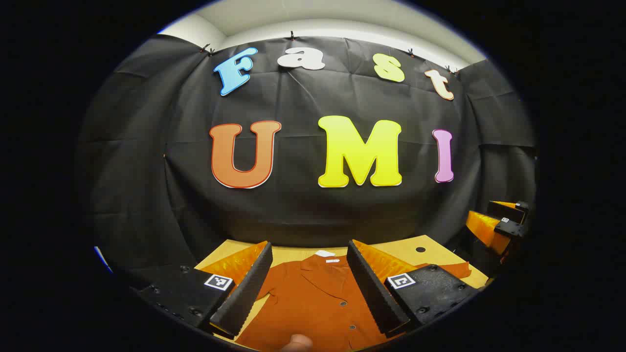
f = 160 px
Q: From where this photo was taken, how far away is the table at (391, 250)? Answer in inches. Number only.
A: 23.5
Q: From this vantage point, how far off is the spot at pixel (316, 85)? Answer in inches. Number only.
A: 21.6
Q: Tell me the distance from the viewpoint to the booth wall at (303, 209). Answer in inches. Number only.
A: 23.3
Q: What's the camera's distance to the spot at pixel (215, 271)? Answer in inches. Number only.
A: 2.9
